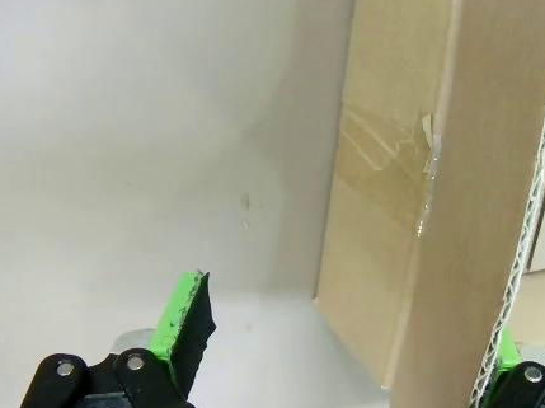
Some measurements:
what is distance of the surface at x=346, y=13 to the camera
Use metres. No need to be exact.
0.27 metres
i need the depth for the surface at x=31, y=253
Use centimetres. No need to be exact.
25 centimetres
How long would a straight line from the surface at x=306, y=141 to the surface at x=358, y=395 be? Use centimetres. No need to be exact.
23 centimetres
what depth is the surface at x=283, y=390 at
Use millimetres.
341 millimetres
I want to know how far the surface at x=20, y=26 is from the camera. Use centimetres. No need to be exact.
21 centimetres
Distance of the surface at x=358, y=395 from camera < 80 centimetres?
yep
